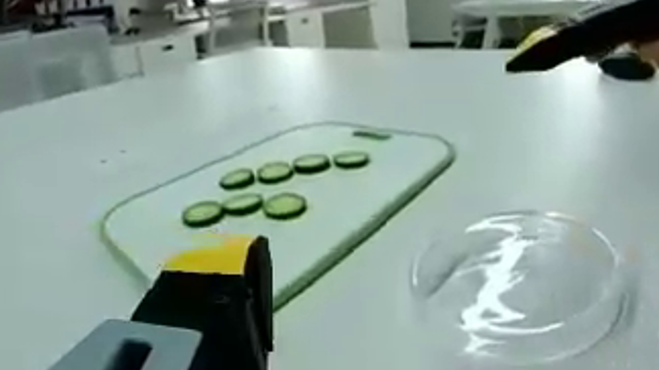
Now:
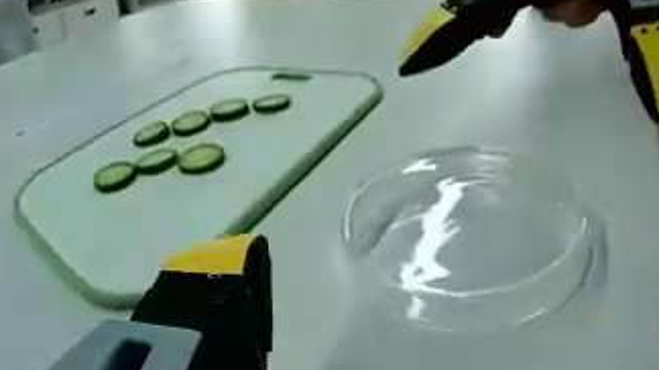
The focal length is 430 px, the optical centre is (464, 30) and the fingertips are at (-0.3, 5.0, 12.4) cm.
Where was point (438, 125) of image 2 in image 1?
[504, 187]
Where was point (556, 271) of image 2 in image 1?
[593, 313]
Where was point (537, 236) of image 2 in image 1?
[581, 286]
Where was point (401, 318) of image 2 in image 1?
[458, 352]
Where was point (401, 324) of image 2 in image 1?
[458, 357]
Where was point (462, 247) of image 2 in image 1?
[519, 294]
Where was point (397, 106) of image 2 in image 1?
[468, 168]
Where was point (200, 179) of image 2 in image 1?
[284, 224]
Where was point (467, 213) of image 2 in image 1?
[527, 266]
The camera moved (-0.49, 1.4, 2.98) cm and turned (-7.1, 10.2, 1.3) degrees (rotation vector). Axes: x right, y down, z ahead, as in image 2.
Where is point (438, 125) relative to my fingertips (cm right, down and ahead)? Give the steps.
Match in image 1: (504, 187)
Lens distortion: small
Without the rotation = (504, 187) rotated by (7.1, -10.2, -1.3) degrees = (430, 129)
Parallax in x = 430 - 438 = -8 px, too small to triangulate
Depth ≈ 29.0 cm
Right of the camera = (x - centre x) × depth / focal length = (438 - 464) × 29.0 / 430 = -1.8 cm
Down from the camera = (y - centre y) × depth / focal length = (125 - 30) × 29.0 / 430 = 6.4 cm
From the fingertips = (right, down, depth) - fingertips = (-1.8, 6.4, 29.0) - (-0.3, 5.0, 12.4) = (-1.5, 1.4, 16.6) cm
If I closed now, would that point be between the fingertips? no
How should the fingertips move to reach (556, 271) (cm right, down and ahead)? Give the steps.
Match in image 1: (593, 313)
Lens distortion: too large to triangulate
Depth ≈ 15.1 cm
Right of the camera ≈ 3.7 cm
Down from the camera ≈ 9.7 cm
From the fingertips = (right, down, depth) - fingertips = (3.7, 9.7, 15.1) - (-0.3, 5.0, 12.4) = (4.0, 4.7, 2.7) cm
If I closed now, would that point be between the fingertips? no
